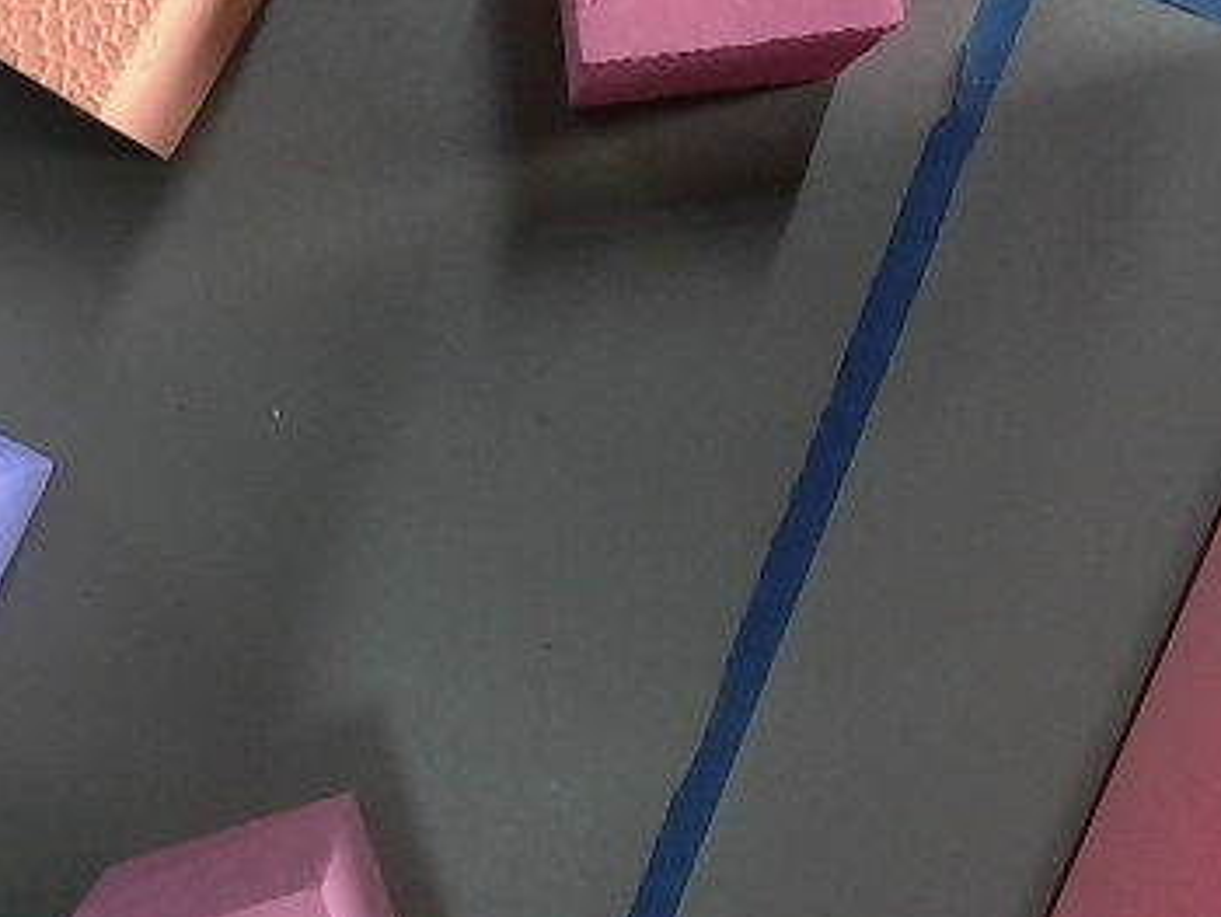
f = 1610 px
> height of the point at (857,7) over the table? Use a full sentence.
The point at (857,7) is 2.2 inches above the table.
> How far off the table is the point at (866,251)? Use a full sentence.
Relative to the table, the height of the point at (866,251) is 0.0 inches.
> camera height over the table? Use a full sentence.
The lens's height over the table is 14.1 inches.
